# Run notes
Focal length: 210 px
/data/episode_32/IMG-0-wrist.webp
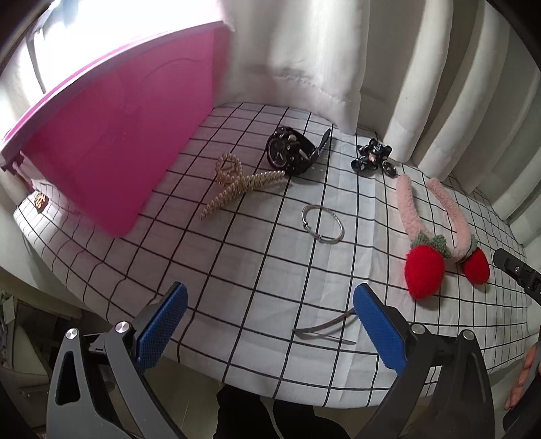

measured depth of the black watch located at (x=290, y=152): 9 inches
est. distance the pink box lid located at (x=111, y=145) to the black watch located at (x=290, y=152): 8 inches
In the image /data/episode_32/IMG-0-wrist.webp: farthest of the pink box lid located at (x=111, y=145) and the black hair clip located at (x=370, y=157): the black hair clip
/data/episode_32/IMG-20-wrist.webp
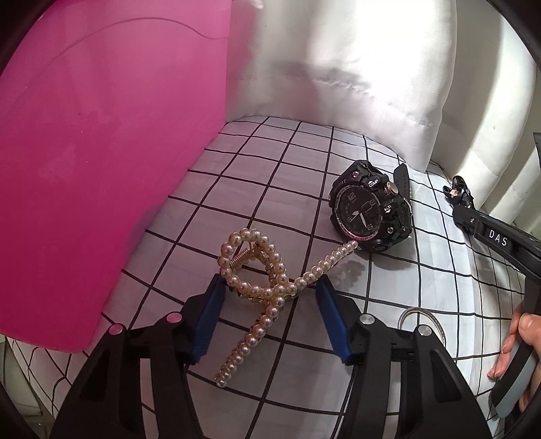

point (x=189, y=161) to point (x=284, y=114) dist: 7 inches
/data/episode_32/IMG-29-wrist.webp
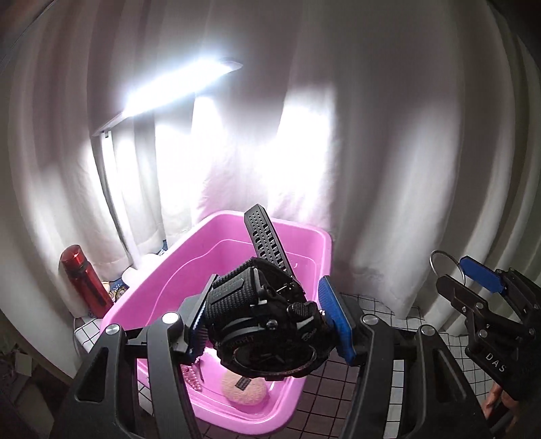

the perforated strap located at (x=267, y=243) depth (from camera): 6 inches
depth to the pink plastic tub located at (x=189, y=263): 14 inches
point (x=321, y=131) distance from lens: 12 inches
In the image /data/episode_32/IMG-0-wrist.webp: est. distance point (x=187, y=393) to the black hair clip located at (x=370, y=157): 39 inches
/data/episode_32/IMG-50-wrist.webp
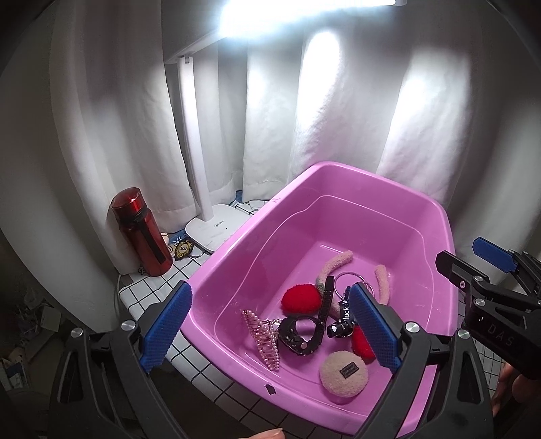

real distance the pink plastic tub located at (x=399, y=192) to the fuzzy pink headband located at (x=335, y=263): 7 inches
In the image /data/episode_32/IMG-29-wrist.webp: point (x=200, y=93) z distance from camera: 11 inches
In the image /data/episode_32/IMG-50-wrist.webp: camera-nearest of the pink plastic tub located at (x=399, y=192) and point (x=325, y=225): the pink plastic tub located at (x=399, y=192)
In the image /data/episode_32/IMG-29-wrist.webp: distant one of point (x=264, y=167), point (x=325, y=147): point (x=264, y=167)
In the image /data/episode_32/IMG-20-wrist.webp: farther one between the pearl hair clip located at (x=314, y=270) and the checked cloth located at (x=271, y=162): the checked cloth
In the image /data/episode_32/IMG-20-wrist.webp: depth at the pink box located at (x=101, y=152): 3 inches
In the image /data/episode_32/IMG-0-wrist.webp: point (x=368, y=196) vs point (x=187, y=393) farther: point (x=187, y=393)
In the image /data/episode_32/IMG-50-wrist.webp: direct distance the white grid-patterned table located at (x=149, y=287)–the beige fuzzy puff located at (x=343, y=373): 15 inches
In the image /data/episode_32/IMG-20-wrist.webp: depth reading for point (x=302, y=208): 7 inches
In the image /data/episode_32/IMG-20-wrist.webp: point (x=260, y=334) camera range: 4 inches
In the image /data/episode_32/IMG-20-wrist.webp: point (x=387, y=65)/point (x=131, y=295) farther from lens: point (x=387, y=65)
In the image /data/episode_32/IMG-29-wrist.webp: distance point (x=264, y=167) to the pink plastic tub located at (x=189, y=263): 10 inches
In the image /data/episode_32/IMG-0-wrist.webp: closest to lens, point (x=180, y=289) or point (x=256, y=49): point (x=180, y=289)
